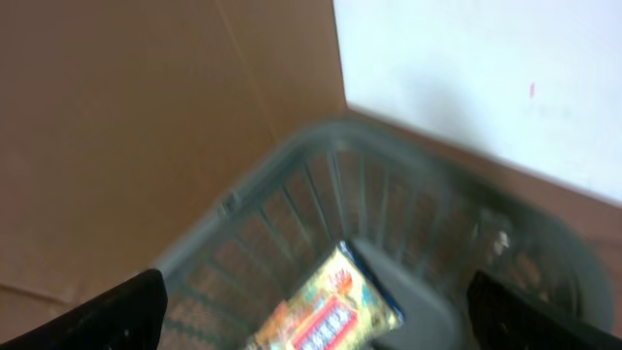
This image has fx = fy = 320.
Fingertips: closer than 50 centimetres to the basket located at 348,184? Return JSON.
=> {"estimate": true}
